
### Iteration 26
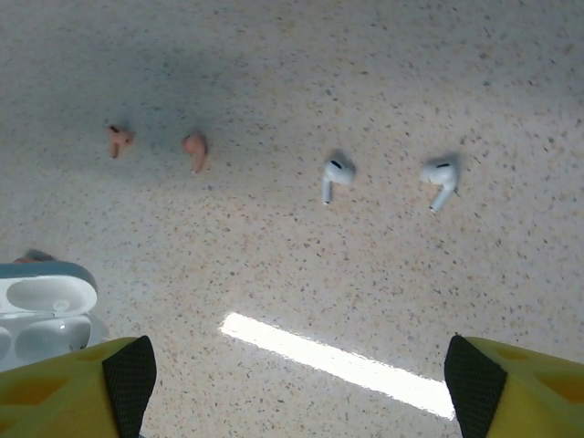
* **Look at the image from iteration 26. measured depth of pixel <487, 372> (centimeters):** 7.4

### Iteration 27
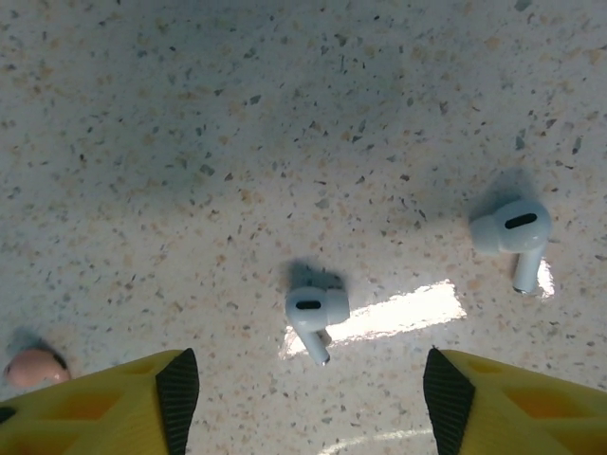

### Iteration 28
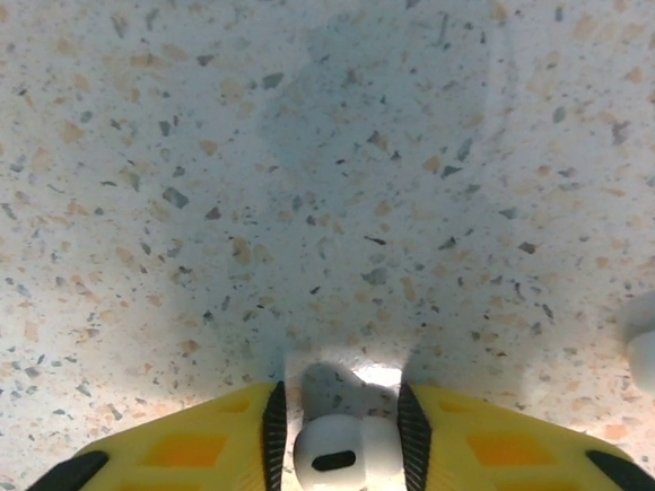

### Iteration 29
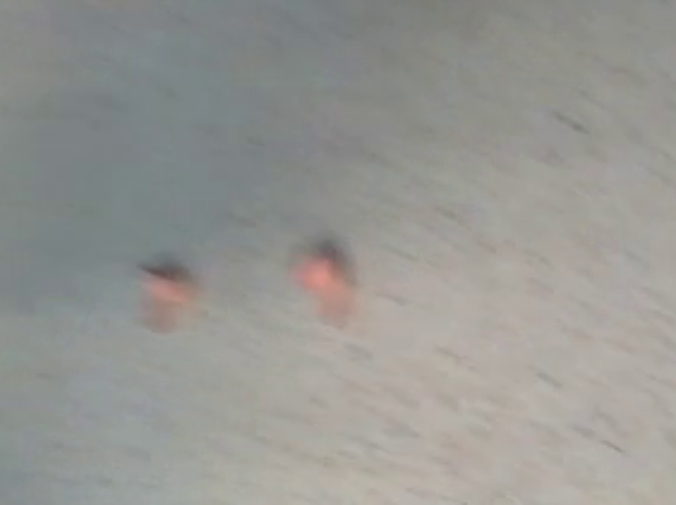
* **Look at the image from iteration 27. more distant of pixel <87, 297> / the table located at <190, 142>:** pixel <87, 297>

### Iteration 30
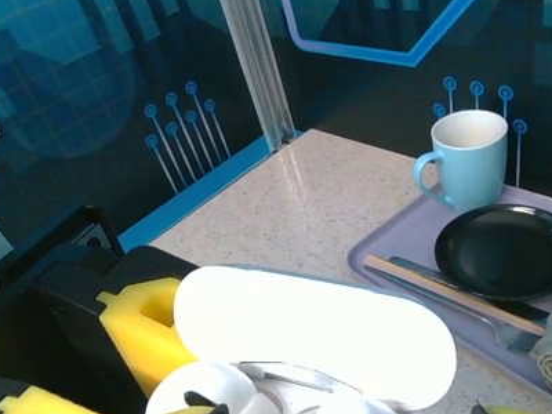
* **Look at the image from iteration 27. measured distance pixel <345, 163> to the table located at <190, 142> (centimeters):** 5.1
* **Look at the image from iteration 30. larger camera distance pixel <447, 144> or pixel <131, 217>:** pixel <131, 217>
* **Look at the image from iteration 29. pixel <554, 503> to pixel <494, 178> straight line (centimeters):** 12.4
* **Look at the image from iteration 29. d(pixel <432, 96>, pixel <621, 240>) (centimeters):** 10.1
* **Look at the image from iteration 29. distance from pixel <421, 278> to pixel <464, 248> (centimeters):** 2.2
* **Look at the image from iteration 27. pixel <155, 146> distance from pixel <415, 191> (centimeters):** 8.7
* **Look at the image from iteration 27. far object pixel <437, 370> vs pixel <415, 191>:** pixel <415, 191>
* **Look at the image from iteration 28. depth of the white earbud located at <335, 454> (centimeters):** 8.3
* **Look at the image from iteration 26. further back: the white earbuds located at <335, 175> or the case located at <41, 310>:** white earbuds
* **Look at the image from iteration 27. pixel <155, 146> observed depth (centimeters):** 12.3
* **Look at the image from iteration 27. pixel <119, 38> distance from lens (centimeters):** 11.2
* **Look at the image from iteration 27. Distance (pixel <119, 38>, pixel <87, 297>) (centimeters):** 9.7
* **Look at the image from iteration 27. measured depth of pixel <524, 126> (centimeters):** 10.8
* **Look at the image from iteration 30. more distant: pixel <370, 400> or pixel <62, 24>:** pixel <62, 24>
